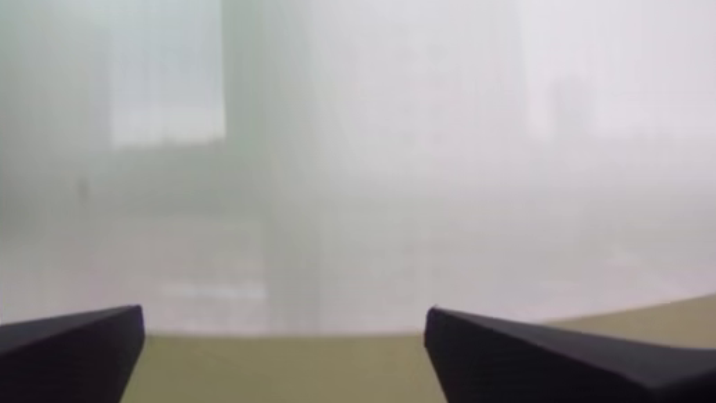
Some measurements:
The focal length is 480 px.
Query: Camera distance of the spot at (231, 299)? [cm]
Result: 68.1 centimeters
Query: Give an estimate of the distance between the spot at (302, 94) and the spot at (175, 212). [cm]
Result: 25.3 centimeters
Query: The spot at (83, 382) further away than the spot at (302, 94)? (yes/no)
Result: No
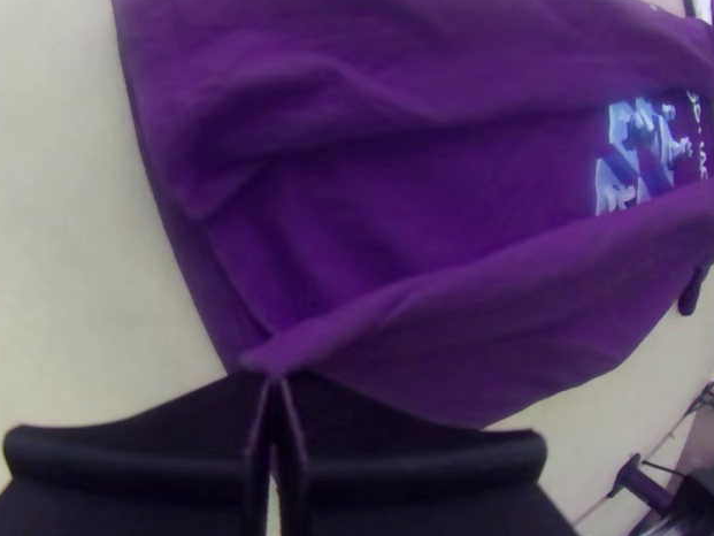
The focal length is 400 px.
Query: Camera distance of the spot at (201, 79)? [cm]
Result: 13.5 centimeters
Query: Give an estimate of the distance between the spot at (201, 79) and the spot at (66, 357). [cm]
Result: 15.3 centimeters
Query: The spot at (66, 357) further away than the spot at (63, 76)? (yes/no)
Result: Yes
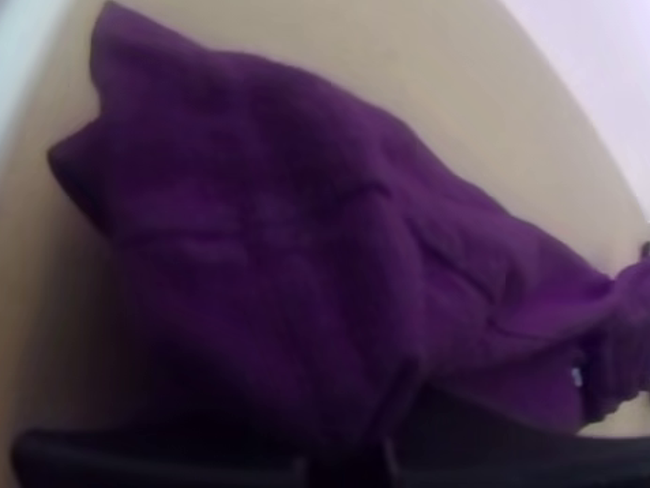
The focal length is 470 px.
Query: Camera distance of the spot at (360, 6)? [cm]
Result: 24.7 centimeters
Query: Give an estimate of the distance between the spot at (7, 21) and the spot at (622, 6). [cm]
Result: 68.5 centimeters
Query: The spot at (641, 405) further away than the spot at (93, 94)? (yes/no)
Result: Yes
